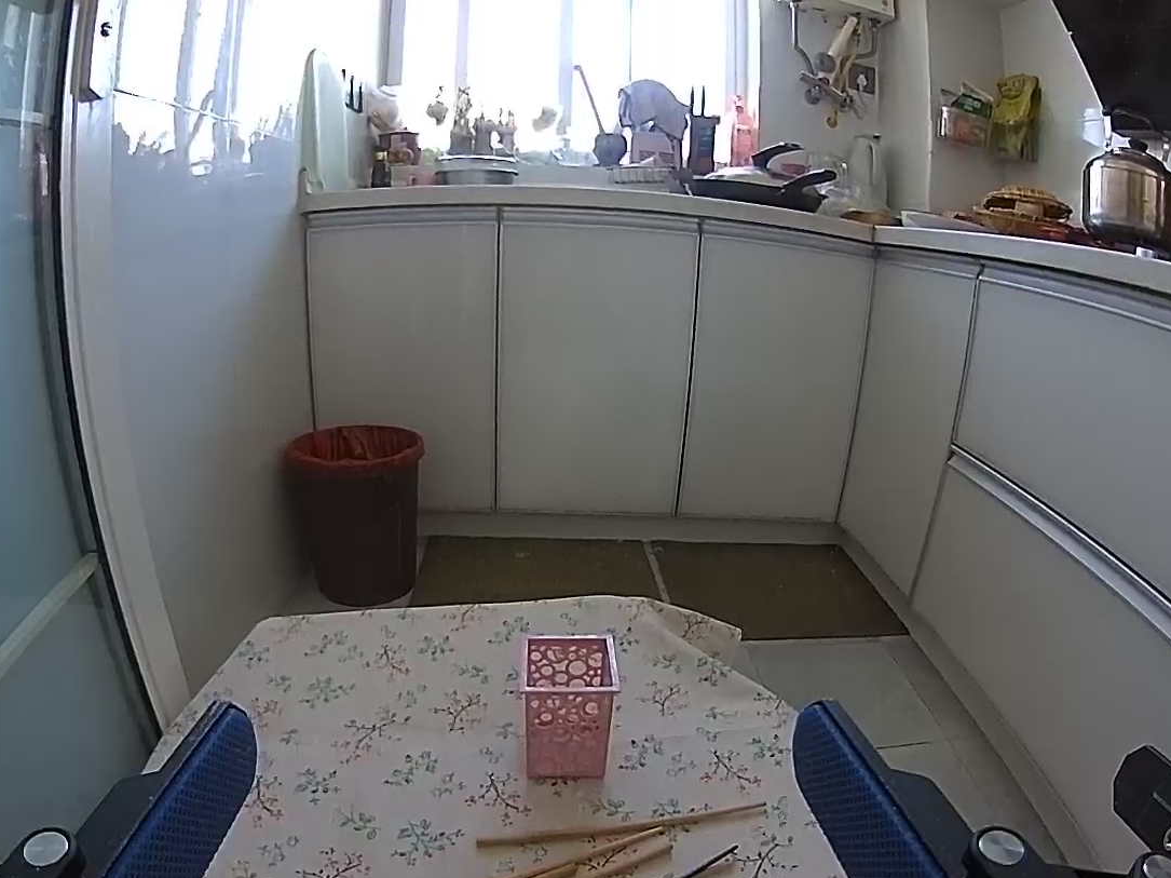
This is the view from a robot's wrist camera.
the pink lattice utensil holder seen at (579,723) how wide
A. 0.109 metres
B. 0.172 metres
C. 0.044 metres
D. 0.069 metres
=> D.
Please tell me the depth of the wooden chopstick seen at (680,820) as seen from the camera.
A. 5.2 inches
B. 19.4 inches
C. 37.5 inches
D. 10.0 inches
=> B.
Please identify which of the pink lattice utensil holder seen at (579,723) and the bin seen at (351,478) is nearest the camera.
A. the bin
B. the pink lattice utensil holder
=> B.
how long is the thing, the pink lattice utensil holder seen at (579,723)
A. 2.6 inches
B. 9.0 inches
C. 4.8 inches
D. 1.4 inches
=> C.
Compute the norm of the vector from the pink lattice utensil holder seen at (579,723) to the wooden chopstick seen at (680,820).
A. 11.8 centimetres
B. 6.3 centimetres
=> A.
